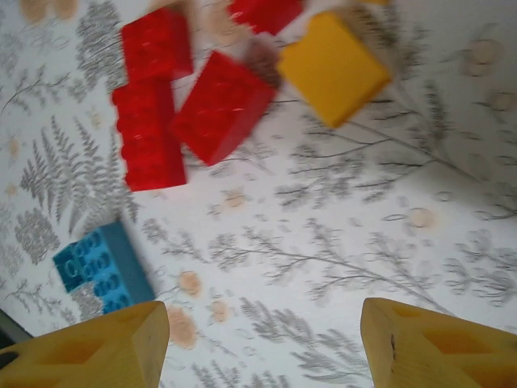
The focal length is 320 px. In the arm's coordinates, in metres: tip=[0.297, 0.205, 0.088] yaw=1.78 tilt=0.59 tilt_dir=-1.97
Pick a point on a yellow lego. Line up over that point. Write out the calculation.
Yellow lego: pixel (329, 65)
Going straight down, the gripper lands at: (334, 248)
Offset right in the picture: about 0.003 m
Offset up in the picture: about 0.084 m
Picture right, in the arm's axes = (cos(yaw), sin(yaw)) = (cos(1.78), sin(1.78)) = (-0.208, 0.978)
Picture up, in the arm's axes = (-sin(yaw), cos(yaw)) = (-0.978, -0.208)
Move = offset right * picture right + offset up * picture up = 0.003 * (-0.208, 0.978) + 0.084 * (-0.978, -0.208) = (-0.083, -0.015) m
Target = tip + move = (0.297, 0.205) + (-0.083, -0.015) = (0.214, 0.190) m
Distance to move = sqrt((-0.083)^2 + (-0.015)^2) = 0.084 m
Already lined up (within 0.02 m)? 0.084 >= 0.02, so no
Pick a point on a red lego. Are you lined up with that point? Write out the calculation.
Red lego: pixel (229, 99)
Going straight down, the gripper lands at: (334, 248)
Offset right in the picture: about -0.044 m
Offset up in the picture: about 0.074 m
Picture right, in the arm's axes = (cos(yaw), sin(yaw)) = (cos(1.78), sin(1.78)) = (-0.208, 0.978)
Picture up, in the arm's axes = (-sin(yaw), cos(yaw)) = (-0.978, -0.208)
Move = offset right * picture right + offset up * picture up = -0.044 * (-0.208, 0.978) + 0.074 * (-0.978, -0.208) = (-0.063, -0.058) m
Target = tip + move = (0.297, 0.205) + (-0.063, -0.058) = (0.234, 0.147) m
Distance to move = sqrt((-0.063)^2 + (-0.058)^2) = 0.086 m
Lined up (within 0.02 m)? 0.086 >= 0.02, so no
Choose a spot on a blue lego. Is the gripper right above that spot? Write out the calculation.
Blue lego: pixel (101, 259)
Going straight down, the gripper lands at: (334, 248)
Offset right in the picture: about -0.155 m
Offset up in the picture: about -0.021 m
Picture right, in the arm's axes = (cos(yaw), sin(yaw)) = (cos(1.78), sin(1.78)) = (-0.208, 0.978)
Picture up, in the arm's axes = (-sin(yaw), cos(yaw)) = (-0.978, -0.208)
Move = offset right * picture right + offset up * picture up = -0.155 * (-0.208, 0.978) + (-0.021) * (-0.978, -0.208) = (0.053, -0.147) m
Target = tip + move = (0.297, 0.205) + (0.053, -0.147) = (0.350, 0.058) m
Distance to move = sqrt(0.053^2 + (-0.147)^2) = 0.156 m
Lined up (within 0.02 m)? 0.156 >= 0.02, so no
